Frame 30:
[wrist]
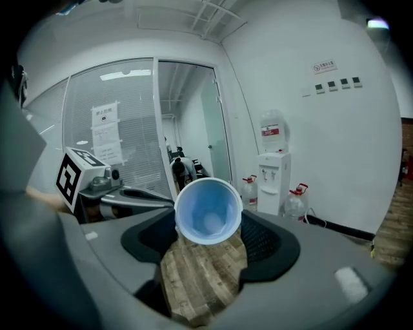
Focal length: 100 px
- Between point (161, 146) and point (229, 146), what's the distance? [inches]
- About 36.8 inches.
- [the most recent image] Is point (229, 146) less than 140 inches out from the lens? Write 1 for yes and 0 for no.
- 1
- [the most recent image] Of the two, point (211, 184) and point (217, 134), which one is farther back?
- Point (217, 134).
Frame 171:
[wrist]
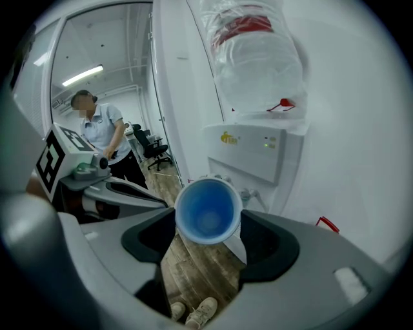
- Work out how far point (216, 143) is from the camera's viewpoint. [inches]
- About 10.5 inches.
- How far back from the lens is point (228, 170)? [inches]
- About 12.6 inches.
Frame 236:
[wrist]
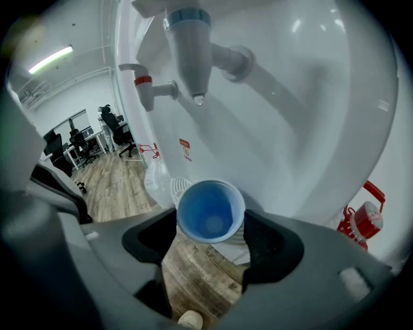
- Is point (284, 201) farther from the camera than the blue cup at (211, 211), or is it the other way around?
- The blue cup at (211, 211).
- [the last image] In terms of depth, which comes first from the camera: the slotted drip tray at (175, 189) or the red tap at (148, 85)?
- The red tap.
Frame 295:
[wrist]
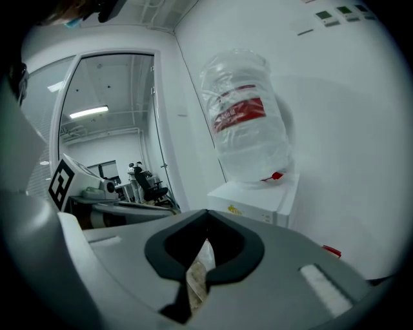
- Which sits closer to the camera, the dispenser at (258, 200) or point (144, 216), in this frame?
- Point (144, 216).
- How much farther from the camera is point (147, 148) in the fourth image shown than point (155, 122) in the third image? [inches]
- 134.6 inches.
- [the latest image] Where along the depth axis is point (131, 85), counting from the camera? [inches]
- About 72.2 inches.
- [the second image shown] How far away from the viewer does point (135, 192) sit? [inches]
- About 5.1 inches.
